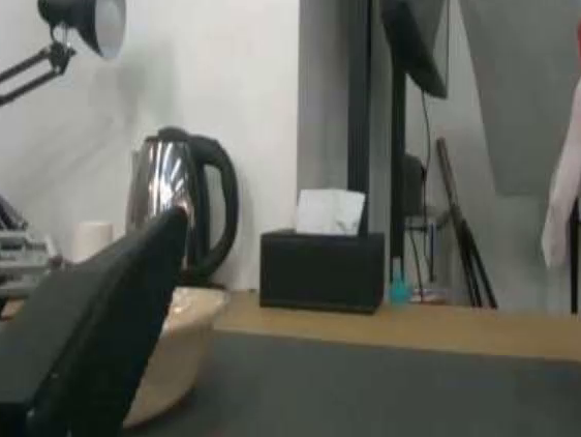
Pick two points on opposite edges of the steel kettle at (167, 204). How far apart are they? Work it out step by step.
Physical size ≈ 19.6 cm
Endpoints: (127, 200), (238, 213)
Size in pixels = √((238 − 127)² + (213 − 200)²) = 112 px
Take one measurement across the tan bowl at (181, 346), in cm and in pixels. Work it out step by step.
Physical size ≈ 12.8 cm
Endpoints: (154, 416), (204, 289)
Size in pixels = √((204 − 154)² + (416 − 289)²) = 136 px
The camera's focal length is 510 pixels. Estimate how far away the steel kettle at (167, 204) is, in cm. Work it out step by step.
Depth = focal length × physical size ÷ size in pixels = 510 × 19.6 ÷ 112 = 89.2 cm
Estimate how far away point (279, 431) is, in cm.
41.1
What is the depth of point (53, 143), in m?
1.11
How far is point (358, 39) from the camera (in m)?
1.04
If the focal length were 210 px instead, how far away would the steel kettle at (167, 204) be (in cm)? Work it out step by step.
Depth = focal length × physical size ÷ size in pixels = 210 × 19.6 ÷ 112 = 36.8 cm
